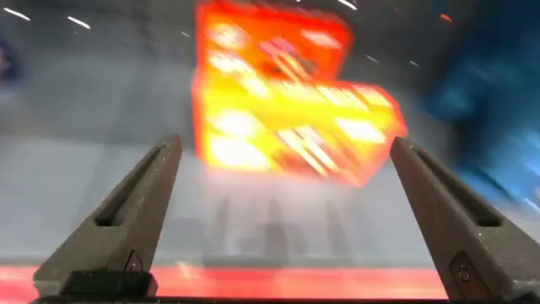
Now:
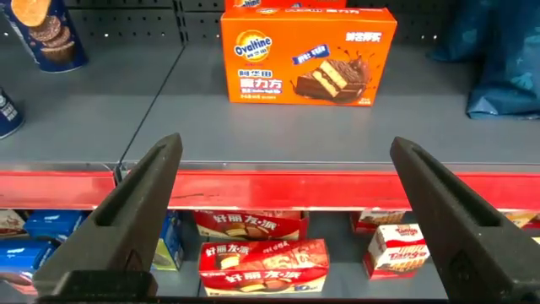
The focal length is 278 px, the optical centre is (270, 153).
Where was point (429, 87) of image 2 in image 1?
hidden
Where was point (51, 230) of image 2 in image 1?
out of view
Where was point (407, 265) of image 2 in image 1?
hidden
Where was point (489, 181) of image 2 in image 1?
hidden
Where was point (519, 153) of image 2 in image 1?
hidden
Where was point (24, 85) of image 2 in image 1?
out of view
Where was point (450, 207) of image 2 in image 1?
on the gripper
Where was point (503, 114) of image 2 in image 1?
hidden
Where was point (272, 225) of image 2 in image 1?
hidden
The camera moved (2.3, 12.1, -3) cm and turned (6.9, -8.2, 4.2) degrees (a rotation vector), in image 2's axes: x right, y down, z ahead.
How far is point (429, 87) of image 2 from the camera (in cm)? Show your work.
Same point in image 1: hidden, so can't triangulate
Depth ≈ 37.9 cm
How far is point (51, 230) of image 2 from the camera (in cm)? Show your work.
Same point in image 1: out of view, so can't triangulate
Depth ≈ 53.5 cm
